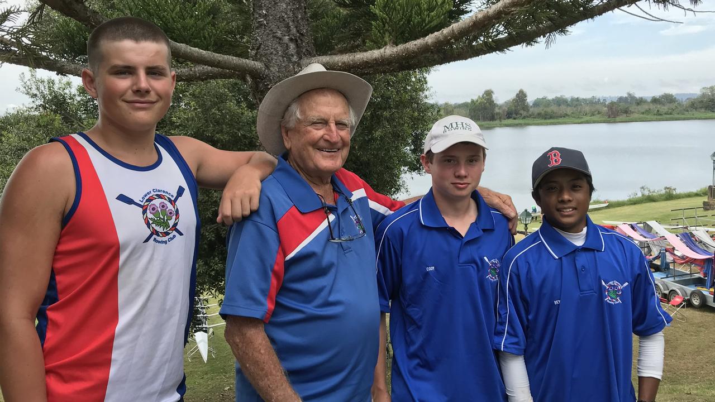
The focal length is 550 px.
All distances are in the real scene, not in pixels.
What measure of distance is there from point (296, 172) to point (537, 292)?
1.09 metres

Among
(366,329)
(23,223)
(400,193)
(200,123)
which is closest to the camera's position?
(23,223)

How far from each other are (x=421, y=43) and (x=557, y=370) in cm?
222

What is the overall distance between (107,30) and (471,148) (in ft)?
4.88

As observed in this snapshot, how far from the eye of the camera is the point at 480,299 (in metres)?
2.31

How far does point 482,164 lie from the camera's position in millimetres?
2434

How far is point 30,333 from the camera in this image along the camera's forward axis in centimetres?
171

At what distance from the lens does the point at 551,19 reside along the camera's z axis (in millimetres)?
3982

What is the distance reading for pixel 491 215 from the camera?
8.17ft

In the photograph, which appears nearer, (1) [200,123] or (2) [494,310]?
(2) [494,310]

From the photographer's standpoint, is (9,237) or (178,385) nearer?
(9,237)

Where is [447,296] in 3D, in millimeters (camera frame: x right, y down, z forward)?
(378, 401, 2316)

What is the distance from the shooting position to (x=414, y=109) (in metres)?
10.7

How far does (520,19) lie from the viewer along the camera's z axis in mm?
3836

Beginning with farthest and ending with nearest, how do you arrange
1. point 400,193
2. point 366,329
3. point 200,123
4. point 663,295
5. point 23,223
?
1. point 663,295
2. point 400,193
3. point 200,123
4. point 366,329
5. point 23,223

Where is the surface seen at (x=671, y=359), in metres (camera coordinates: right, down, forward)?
(6.68, 3.39, 11.78)

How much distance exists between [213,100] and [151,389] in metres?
6.66

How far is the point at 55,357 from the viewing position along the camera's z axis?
177cm

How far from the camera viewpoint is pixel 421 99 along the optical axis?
11.2 meters

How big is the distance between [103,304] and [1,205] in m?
0.44

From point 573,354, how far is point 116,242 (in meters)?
1.76

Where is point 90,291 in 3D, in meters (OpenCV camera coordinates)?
(-0.86, 0.29, 1.78)

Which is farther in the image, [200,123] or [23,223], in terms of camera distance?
[200,123]
